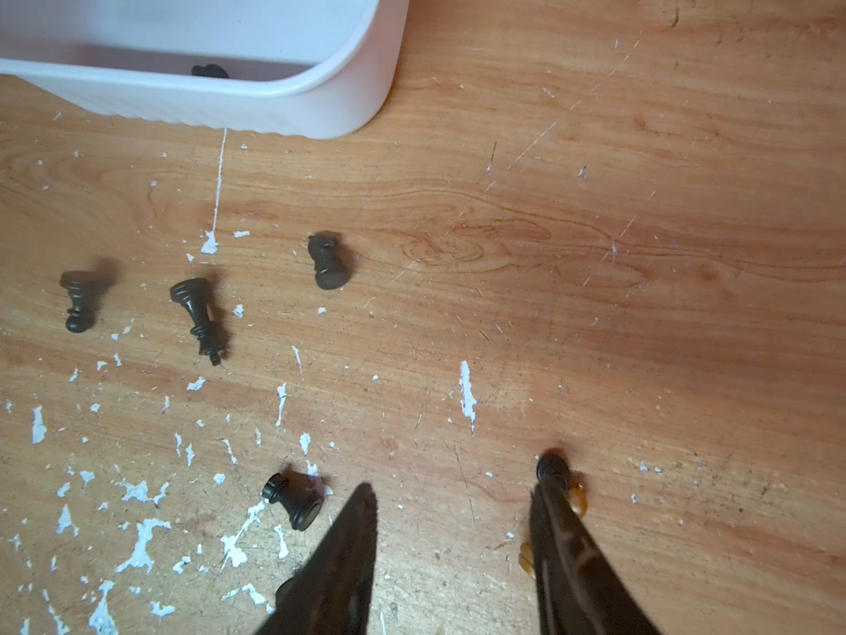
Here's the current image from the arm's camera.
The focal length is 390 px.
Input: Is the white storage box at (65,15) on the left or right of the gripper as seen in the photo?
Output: left
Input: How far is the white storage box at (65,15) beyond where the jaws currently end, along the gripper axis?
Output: 239 millimeters
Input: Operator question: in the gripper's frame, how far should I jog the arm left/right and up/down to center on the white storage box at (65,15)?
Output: 262 millimeters left, 119 millimeters up
